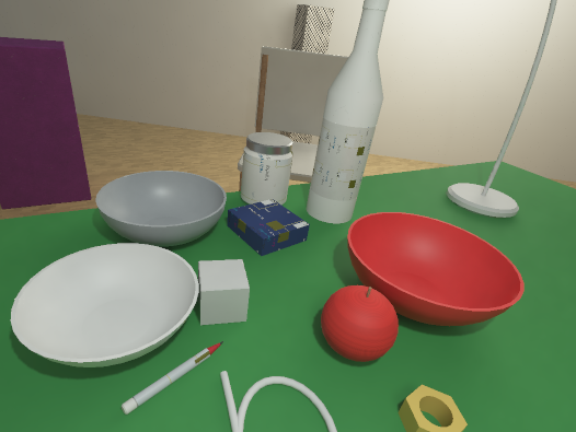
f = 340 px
Input: distance from camera to the cube at [222, 291]? I need it in inches.
Output: About 12.3 inches.
Input: Work out how far the bowl at [433, 269] is from the camera's viewpoint. I need it in inches.
Output: About 17.8 inches.
Input: Give me the range from the camera to the point at [238, 198]. I need it in inches.
Output: About 22.7 inches.
Input: From this vantage point, how far off is the point at [127, 177]? I need it in inches.
Output: About 18.5 inches.
